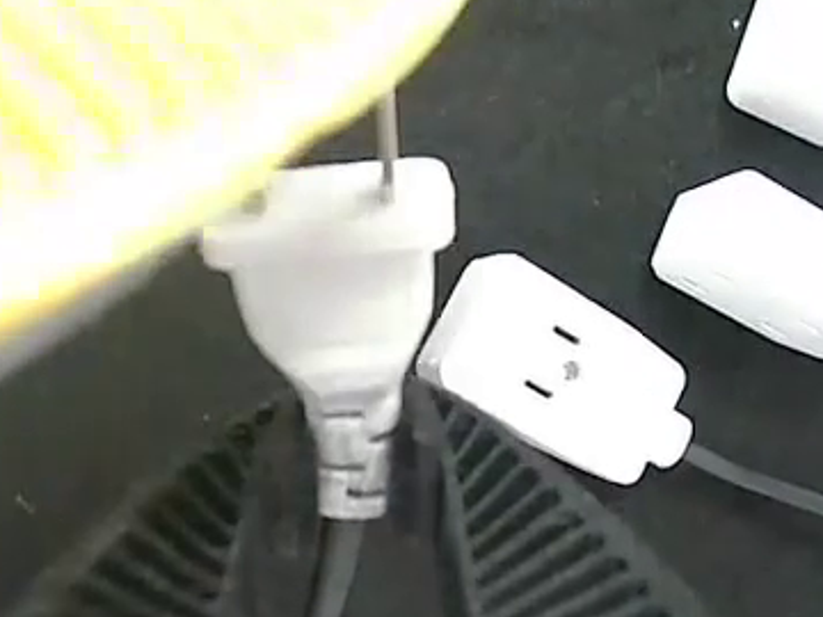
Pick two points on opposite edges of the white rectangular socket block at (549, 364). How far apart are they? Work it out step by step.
True size ≈ 5.8 cm
Opposite edges: (449, 304), (686, 447)
Apparent size = √((686 − 449)² + (447 − 304)²) = 277 px
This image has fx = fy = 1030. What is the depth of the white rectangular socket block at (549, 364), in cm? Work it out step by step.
Depth = focal length × true size / apparent size = 1030 × 5.8 / 277 = 21.6 cm
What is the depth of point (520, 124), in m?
0.225
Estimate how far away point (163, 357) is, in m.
0.207
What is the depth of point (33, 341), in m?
0.202
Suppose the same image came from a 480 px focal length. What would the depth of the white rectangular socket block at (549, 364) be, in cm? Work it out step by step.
Depth = focal length × true size / apparent size = 480 × 5.8 / 277 = 10.1 cm
